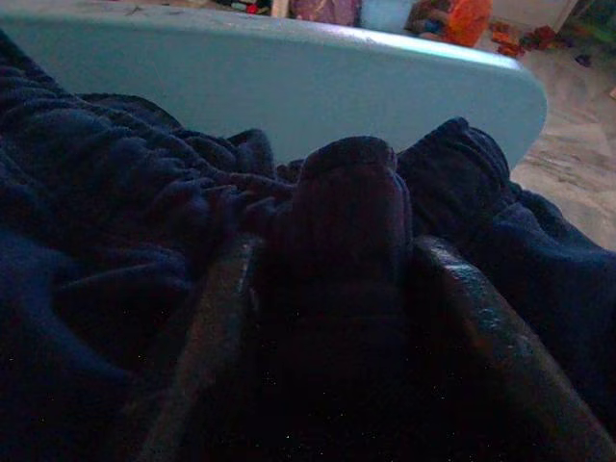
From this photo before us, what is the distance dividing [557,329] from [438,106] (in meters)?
0.180

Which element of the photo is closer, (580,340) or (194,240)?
(580,340)

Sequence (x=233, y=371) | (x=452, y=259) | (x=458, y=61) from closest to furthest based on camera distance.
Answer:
(x=233, y=371) < (x=452, y=259) < (x=458, y=61)

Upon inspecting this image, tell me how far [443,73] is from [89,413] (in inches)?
9.02

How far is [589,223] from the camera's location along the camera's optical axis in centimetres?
111.5

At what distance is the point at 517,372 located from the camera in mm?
55

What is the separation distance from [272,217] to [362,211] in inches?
1.14

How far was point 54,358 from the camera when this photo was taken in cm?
6.6

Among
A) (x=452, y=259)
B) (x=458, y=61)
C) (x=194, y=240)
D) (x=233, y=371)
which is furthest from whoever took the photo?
(x=458, y=61)

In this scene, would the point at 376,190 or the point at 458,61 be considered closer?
the point at 376,190

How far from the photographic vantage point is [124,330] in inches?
3.15

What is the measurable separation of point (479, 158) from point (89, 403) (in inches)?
4.49

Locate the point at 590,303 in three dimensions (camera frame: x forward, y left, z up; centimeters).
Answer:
(8.3, -6.0, -1.6)

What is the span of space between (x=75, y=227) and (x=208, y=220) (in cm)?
3.4

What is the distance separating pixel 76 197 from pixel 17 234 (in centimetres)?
1.6

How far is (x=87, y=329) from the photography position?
0.255 feet

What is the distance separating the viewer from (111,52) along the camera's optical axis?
19.4 centimetres

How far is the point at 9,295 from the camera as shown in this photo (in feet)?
0.236

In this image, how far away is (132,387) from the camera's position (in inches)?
2.27

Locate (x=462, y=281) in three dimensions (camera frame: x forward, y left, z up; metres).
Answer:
(0.069, -0.027, -0.009)

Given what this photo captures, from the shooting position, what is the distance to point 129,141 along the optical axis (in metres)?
0.112

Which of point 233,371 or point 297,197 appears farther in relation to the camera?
point 297,197

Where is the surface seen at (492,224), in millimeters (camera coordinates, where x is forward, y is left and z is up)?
(108, -50, 2)
